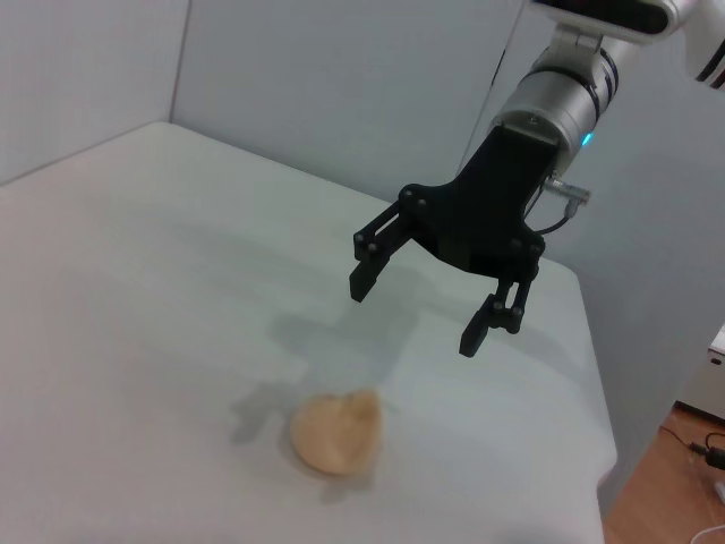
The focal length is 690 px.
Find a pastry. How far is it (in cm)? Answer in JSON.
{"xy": [334, 431], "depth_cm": 47.0}
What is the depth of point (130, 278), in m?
0.597
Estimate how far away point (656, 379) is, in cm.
92.9
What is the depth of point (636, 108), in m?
0.797
